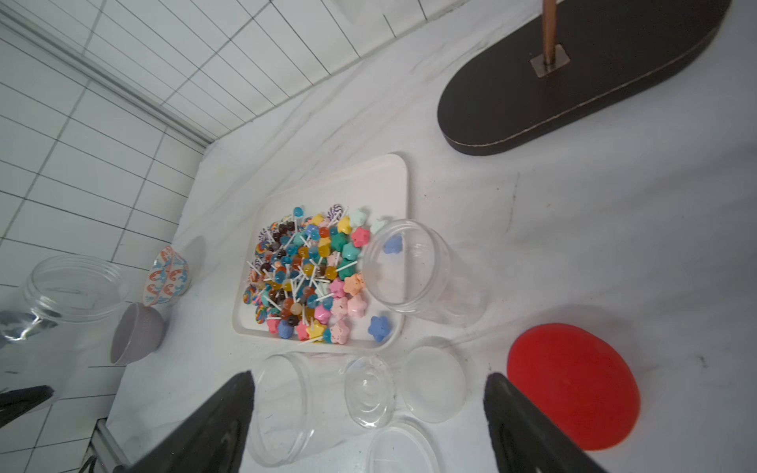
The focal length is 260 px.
- sideways alignment to the lid at pixel (400,450): right: 28mm
- claw tip to the tray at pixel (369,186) distance: 287mm
- the lid at pixel (400,450) along-axis offset from the gripper tips: 68mm
